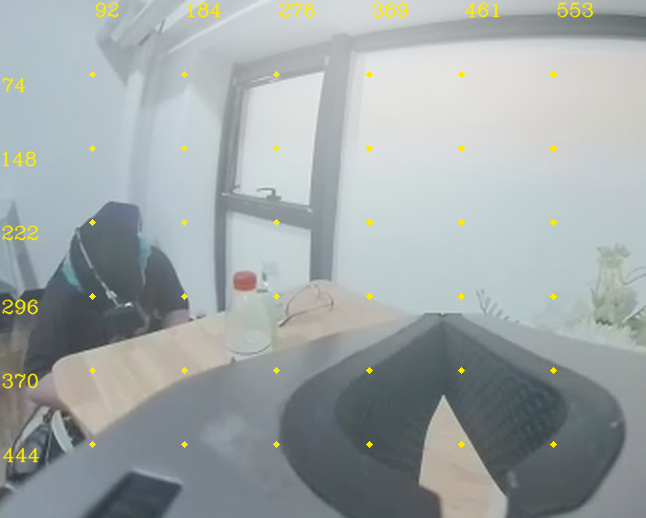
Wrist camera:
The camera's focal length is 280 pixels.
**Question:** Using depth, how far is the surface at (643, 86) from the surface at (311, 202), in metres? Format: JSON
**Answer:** {"result_m": 1.423}

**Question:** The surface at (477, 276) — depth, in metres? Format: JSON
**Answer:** {"result_m": 0.943}

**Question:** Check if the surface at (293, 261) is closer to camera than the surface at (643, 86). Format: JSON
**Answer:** {"result": false}

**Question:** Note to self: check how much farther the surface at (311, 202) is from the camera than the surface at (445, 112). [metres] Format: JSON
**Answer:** {"result_m": 0.426}

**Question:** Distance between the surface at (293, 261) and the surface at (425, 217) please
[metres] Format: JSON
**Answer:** {"result_m": 0.746}

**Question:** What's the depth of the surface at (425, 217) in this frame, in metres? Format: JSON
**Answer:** {"result_m": 1.030}

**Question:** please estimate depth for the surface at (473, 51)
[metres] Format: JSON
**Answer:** {"result_m": 0.752}

